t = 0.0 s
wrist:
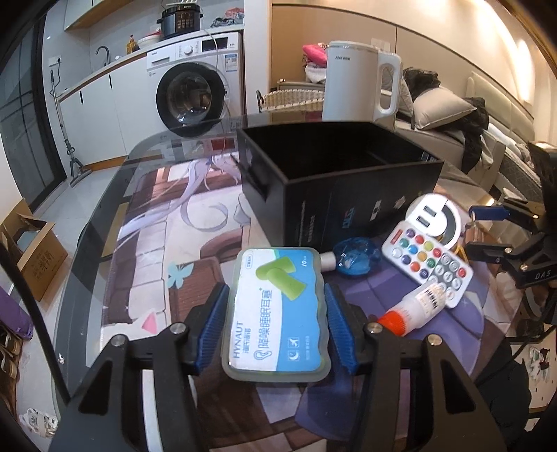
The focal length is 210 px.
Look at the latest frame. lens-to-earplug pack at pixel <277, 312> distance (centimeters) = 10.4
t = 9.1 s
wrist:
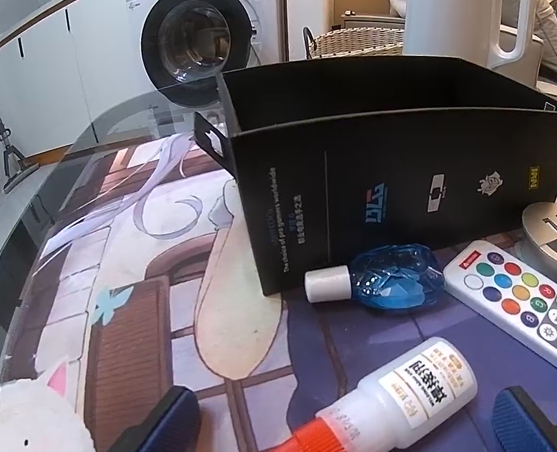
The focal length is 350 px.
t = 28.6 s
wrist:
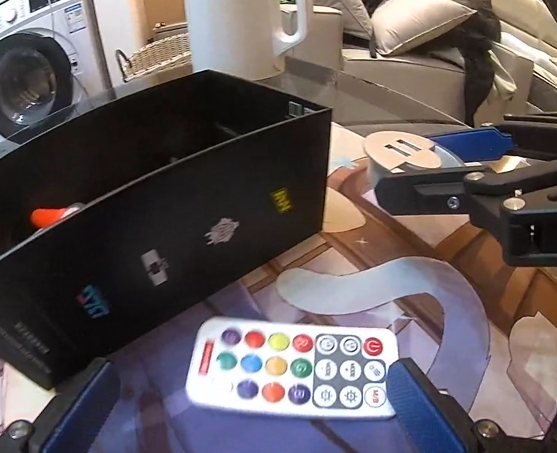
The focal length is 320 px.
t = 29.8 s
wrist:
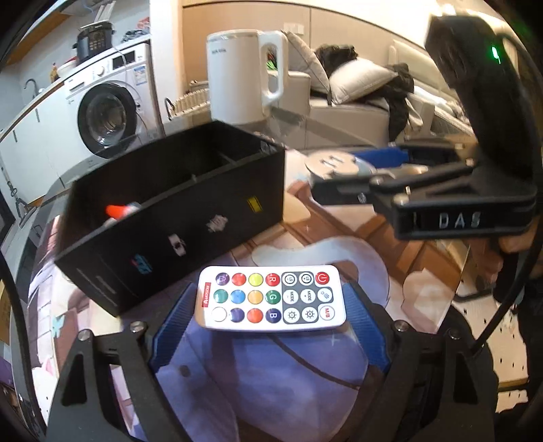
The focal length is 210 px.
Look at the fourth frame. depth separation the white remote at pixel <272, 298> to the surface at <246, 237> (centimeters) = 6.4
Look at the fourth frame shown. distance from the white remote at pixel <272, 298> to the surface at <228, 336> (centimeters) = 4.3
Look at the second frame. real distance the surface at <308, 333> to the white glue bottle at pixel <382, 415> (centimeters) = 5.3
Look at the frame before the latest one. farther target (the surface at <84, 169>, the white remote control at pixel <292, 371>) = surface at <84, 169>
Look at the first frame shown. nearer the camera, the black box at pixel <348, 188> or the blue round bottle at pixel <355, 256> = black box
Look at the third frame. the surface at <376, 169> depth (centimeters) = 14.4
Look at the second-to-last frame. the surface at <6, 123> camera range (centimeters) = 89.0
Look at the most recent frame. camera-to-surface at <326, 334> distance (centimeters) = 12.2
